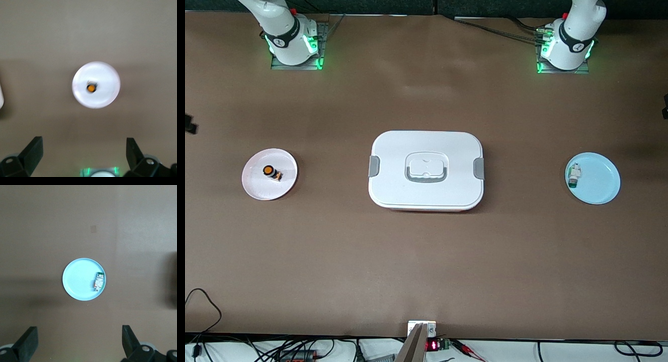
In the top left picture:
farther from camera (the spot at 48,125 vs the spot at 29,17): The spot at 48,125
camera depth of the pink plate at pixel 106,95: 59 centimetres
sensor-to-spot at 54,33 distance: 53 centimetres
the spot at 103,106 observed depth: 58 centimetres
est. distance the pink plate at pixel 106,95 to the spot at 54,33: 31 centimetres
